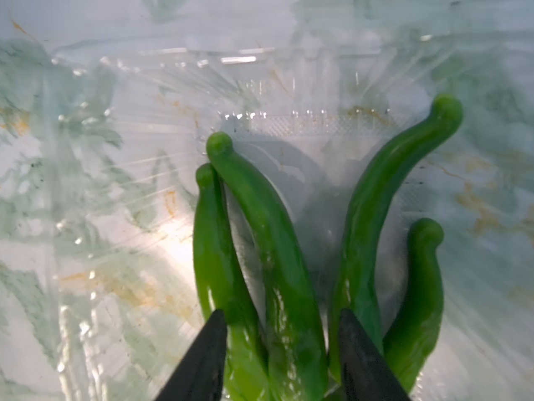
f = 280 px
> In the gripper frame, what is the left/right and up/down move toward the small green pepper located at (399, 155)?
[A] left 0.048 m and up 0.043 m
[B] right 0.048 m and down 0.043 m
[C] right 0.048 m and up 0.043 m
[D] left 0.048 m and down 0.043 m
[C]
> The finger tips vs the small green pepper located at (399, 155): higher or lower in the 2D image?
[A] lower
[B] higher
[A]
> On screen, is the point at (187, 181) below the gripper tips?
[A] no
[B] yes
[A]
